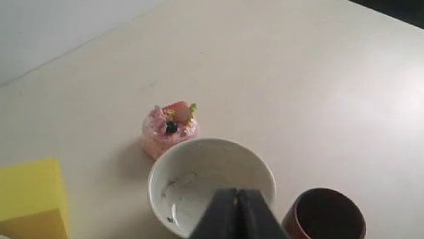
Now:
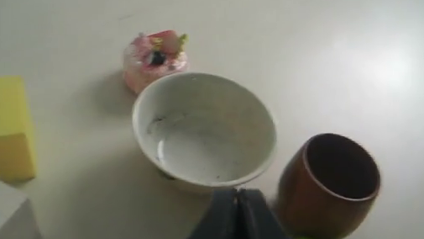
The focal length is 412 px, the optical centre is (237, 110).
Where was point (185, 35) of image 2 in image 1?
[194, 104]
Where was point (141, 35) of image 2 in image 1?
[156, 108]
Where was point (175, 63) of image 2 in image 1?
[186, 130]
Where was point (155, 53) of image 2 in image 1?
[169, 123]
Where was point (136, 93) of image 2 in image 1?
[154, 159]
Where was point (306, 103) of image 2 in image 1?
[308, 154]
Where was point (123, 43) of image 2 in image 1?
[143, 112]
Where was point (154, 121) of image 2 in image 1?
[168, 184]
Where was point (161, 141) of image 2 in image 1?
[174, 202]
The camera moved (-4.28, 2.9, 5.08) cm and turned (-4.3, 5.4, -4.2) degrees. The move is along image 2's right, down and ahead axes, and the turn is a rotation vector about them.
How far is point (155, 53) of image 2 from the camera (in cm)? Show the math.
Same point in image 1: (169, 123)
Lens distortion: small
Corrected for the turn = (169, 123) rotated by (4.3, -5.4, 4.2) degrees = (129, 85)
Shift in y = 85 − 53 = 32 px
Pixels from centre = 85 − 110 = -25 px
Depth = (focal length × move down − pixels from centre × move ahead) ÷ shift = (412 × 2.9 − (-25) × 5.08) ÷ 32 = (1194.8 − (-127)) ÷ 32 = 1321.8 ÷ 32 = 41.3 cm
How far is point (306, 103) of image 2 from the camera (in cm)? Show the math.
Same point in image 1: (308, 154)
Lens distortion: small
Corrected for the turn = (308, 154) rotated by (4.3, -5.4, 4.2) degrees = (266, 126)
Shift in x = 266 − 306 = -40 px
Pixels from centre = 266 − 237 = 29 px
Depth = (focal length × move right − pixels from centre × move ahead) ÷ shift = (412 × (-4.28) − 29 × 5.08) ÷ (-40) = (-1763.36 − 147.32) ÷ (-40) = -1910.68 ÷ (-40) = 47.8 cm
